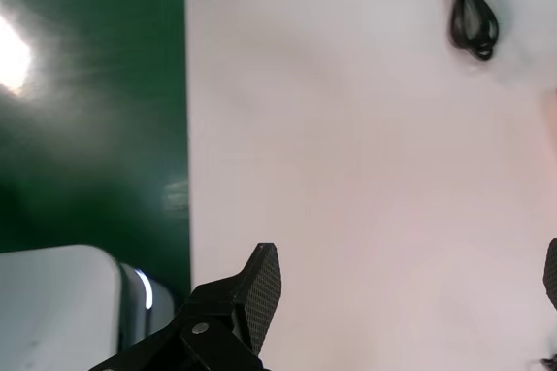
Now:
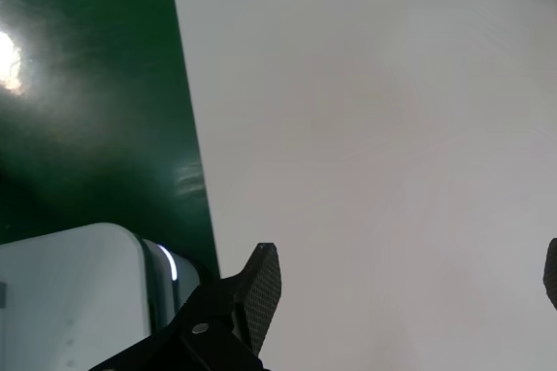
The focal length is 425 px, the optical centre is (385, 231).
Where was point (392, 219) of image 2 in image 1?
[365, 293]
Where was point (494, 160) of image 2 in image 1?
[466, 245]
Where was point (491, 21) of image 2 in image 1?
[477, 115]
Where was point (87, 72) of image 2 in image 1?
[93, 90]
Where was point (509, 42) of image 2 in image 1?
[491, 136]
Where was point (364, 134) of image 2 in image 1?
[348, 207]
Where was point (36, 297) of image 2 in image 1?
[2, 315]
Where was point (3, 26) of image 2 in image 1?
[17, 37]
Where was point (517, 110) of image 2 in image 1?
[492, 200]
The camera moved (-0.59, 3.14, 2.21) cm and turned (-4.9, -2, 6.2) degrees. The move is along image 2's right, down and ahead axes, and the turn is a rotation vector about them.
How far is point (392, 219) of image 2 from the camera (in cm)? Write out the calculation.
In image 1: (365, 293)
Lens distortion: small
Without the rotation = (365, 293) rotated by (4.9, 2, -6.2) degrees = (385, 257)
Disparity in y = 257 - 219 = 38 px
Pixels from centre = 257 - 231 = 26 px
Depth = (focal length × move down - pixels from centre × move ahead) / disparity = (425 × 3.14 - 26 × 2.21) / 38 = (1334.5 - 57.46) / 38 = 1277.04 / 38 = 33.6 cm
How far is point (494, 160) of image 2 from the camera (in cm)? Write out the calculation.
In image 1: (466, 245)
Lens distortion: small
Without the rotation = (466, 245) rotated by (4.9, 2, -6.2) degrees = (481, 199)
Disparity in y = 199 - 160 = 39 px
Pixels from centre = 199 - 231 = -32 px
Depth = (focal length × move down - pixels from centre × move ahead) / disparity = (425 × 3.14 - (-32) × 2.21) / 39 = (1334.5 - (-70.72)) / 39 = 1405.22 / 39 = 36.0 cm
